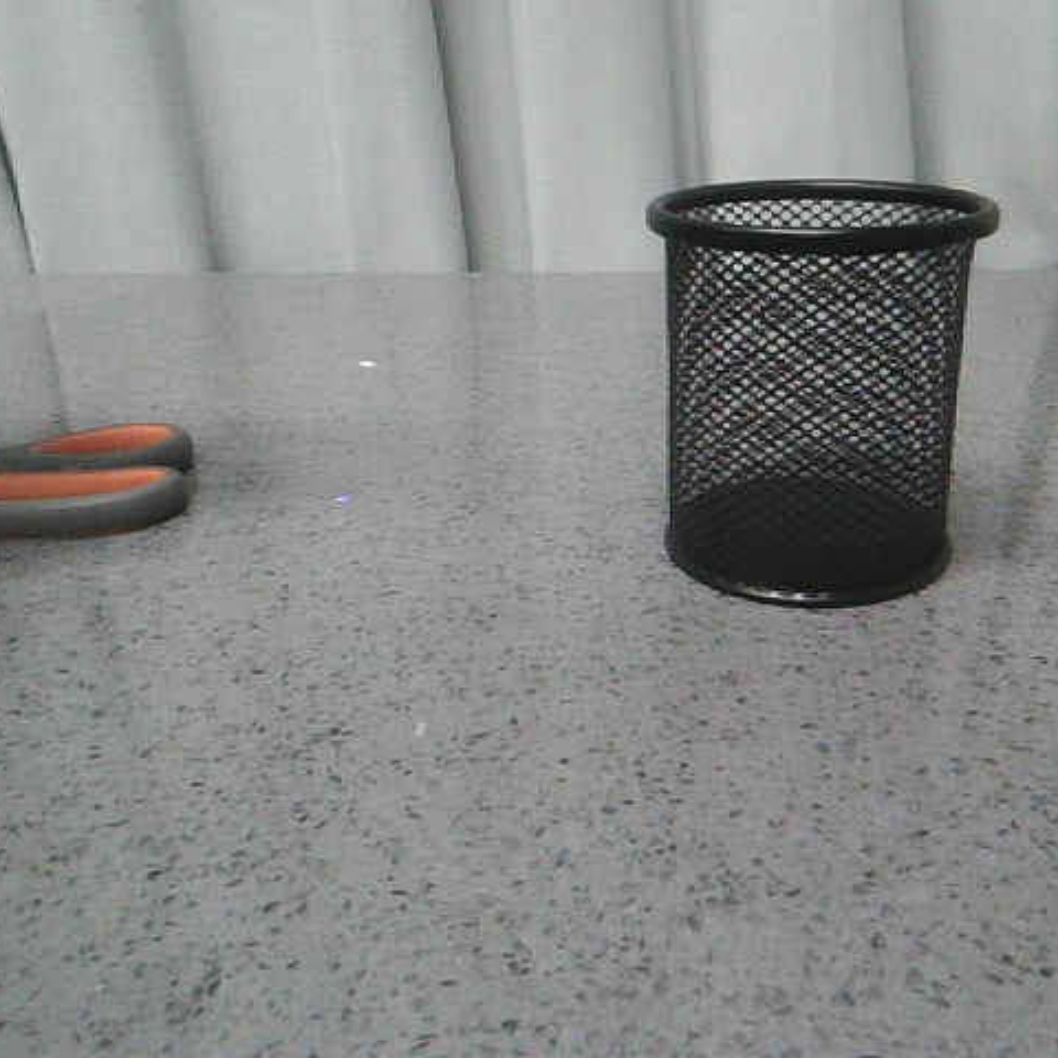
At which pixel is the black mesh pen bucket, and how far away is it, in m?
(816, 406), 0.260 m
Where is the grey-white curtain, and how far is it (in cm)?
(155, 135), 64.0 cm
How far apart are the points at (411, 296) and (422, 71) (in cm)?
13.1
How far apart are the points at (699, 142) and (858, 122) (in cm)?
11.3
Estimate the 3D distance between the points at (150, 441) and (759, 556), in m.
0.232
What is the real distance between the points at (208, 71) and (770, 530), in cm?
58.1
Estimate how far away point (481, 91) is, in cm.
68.0
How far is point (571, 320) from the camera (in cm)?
68.4
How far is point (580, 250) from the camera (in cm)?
66.9
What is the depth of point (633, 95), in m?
0.638
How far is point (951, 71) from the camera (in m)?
0.677
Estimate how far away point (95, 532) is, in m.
0.317
